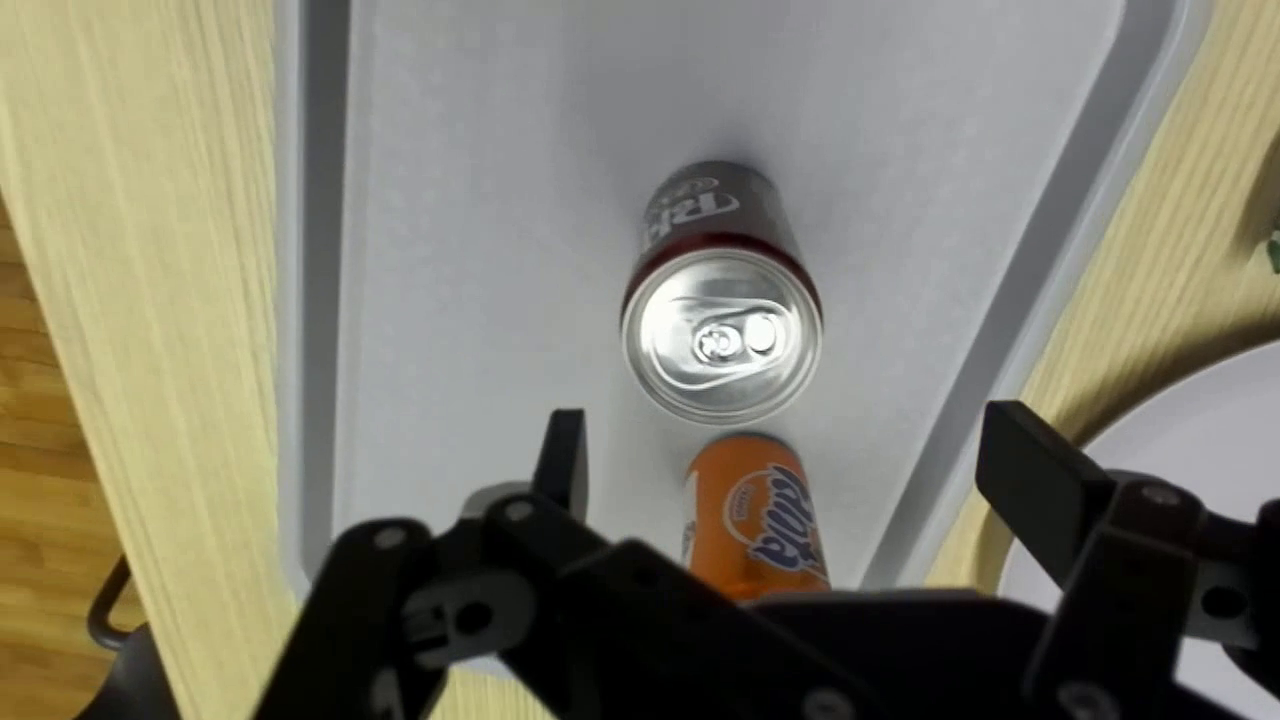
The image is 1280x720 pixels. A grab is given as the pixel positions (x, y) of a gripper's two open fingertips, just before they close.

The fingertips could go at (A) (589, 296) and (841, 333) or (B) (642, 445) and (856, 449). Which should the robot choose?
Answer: A

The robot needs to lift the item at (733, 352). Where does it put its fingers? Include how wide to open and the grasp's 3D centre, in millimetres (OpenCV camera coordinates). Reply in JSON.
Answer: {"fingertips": [[595, 300], [844, 294]], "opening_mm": 77, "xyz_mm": [22, -17, 227]}

